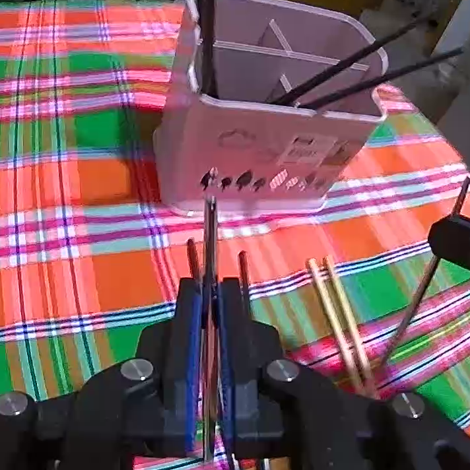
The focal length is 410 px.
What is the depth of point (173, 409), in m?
0.073
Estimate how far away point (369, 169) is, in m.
0.404
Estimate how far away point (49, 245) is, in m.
0.260
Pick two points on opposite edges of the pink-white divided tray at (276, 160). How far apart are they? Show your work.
True size ~ 17.3 cm
Edges: (251, 212), (295, 3)
Size in pixels = sqrt((295 - 251)**2 + (212 - 3)**2) = 214 px
